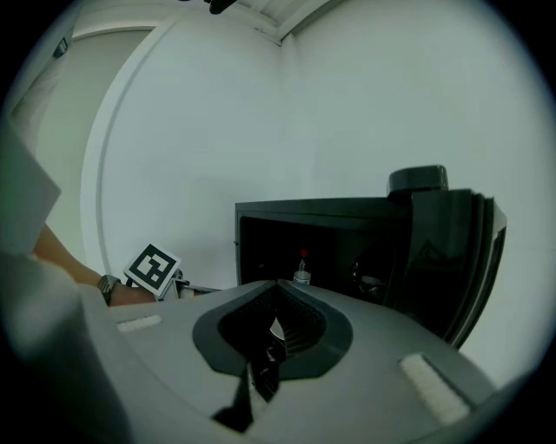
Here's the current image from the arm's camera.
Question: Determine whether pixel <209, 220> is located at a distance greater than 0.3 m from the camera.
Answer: Yes

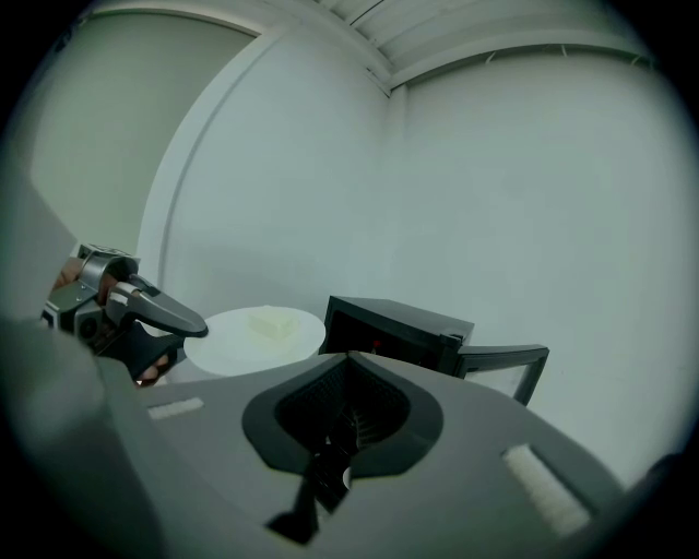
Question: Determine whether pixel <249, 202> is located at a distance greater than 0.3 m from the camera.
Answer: Yes

